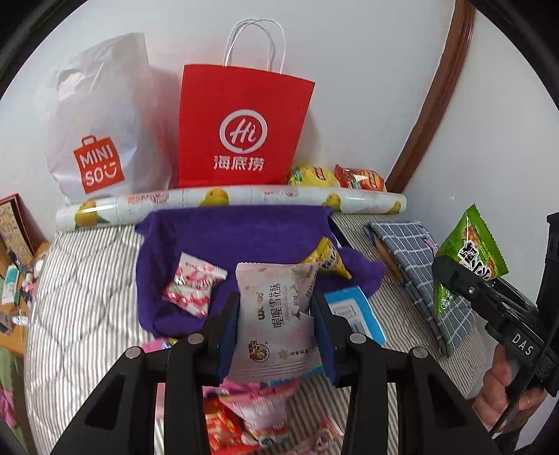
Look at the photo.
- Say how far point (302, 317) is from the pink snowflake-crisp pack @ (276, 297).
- approximately 17 mm
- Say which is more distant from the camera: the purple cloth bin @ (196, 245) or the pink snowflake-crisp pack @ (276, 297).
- the purple cloth bin
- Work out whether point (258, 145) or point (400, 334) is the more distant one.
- point (258, 145)
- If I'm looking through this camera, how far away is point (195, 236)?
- approximately 344 mm
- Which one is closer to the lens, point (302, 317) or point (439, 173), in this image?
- point (302, 317)
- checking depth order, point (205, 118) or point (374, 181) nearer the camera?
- point (205, 118)
